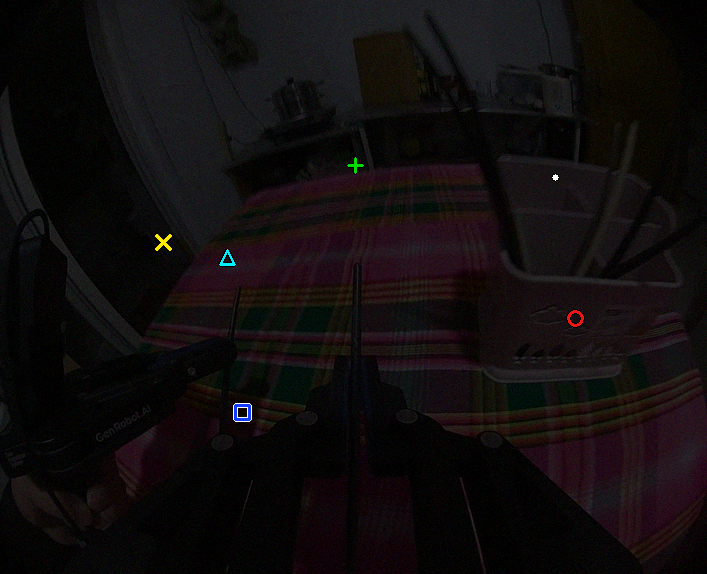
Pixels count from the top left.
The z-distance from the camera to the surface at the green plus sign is 45.6 in.
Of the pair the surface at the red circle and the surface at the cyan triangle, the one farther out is the surface at the cyan triangle.
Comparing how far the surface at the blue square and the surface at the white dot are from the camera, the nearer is the surface at the white dot.
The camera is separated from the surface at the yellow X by 66.8 in.
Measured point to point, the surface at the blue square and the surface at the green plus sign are 46.5 in apart.
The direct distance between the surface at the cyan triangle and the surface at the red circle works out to 18.5 in.
